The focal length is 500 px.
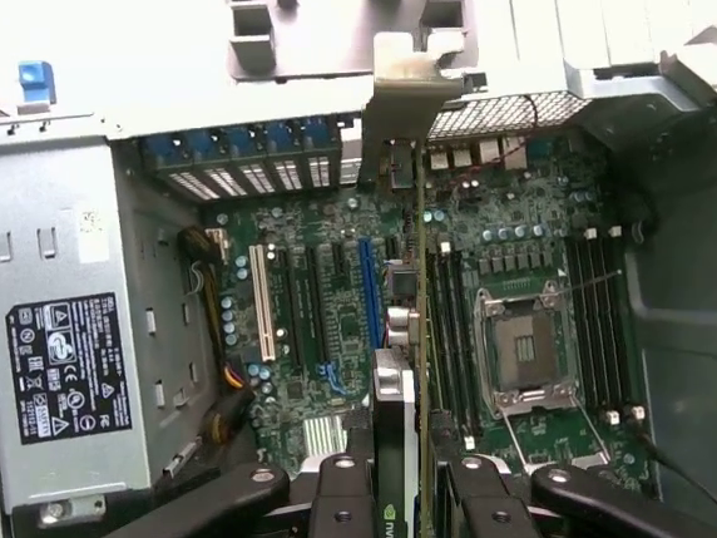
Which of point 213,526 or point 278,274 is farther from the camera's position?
point 278,274

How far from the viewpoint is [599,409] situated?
1.251ft

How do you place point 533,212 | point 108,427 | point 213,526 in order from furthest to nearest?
point 533,212 > point 108,427 > point 213,526

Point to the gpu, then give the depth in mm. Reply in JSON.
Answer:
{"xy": [394, 433], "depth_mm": 133}

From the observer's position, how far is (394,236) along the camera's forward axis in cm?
38.3

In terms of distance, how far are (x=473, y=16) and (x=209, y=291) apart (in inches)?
12.26

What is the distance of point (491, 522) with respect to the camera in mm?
82

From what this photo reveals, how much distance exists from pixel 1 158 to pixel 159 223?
0.08 m

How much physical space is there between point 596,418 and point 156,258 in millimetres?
342

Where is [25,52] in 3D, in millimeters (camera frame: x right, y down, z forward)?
(-264, -172, 395)

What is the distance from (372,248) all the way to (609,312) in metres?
0.20

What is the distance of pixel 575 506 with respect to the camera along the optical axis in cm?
9.0

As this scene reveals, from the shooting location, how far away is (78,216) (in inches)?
9.15

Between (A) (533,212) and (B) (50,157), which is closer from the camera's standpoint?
(B) (50,157)

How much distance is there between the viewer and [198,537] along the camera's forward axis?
82 millimetres

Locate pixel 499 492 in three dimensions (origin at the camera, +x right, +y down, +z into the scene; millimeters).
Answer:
(27, 43, 94)

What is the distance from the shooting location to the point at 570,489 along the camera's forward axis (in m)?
0.09

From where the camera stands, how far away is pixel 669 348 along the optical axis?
0.35 m
